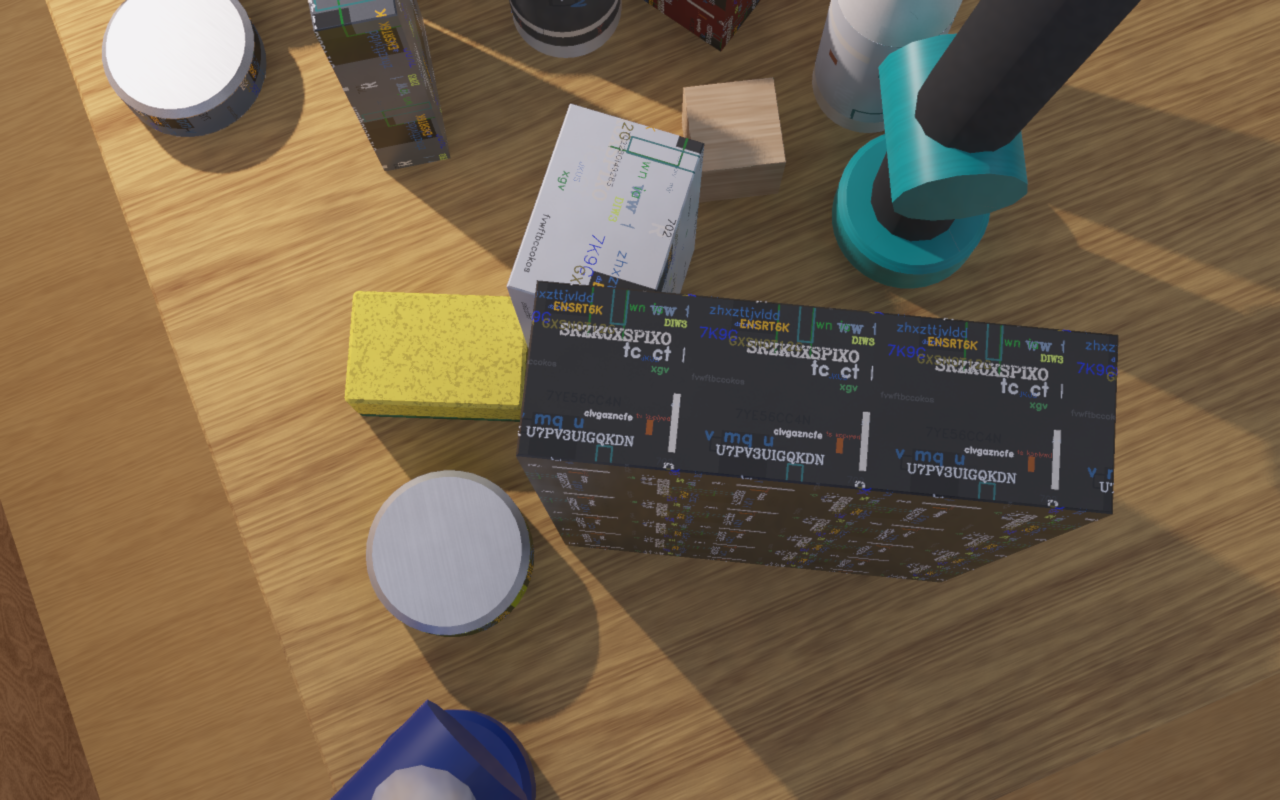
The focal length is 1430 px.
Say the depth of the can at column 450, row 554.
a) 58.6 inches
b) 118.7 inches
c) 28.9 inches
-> c
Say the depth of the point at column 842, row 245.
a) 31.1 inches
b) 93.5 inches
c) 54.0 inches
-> a
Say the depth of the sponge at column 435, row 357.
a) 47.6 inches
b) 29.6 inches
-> b
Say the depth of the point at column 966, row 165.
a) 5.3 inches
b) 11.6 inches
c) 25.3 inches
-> c
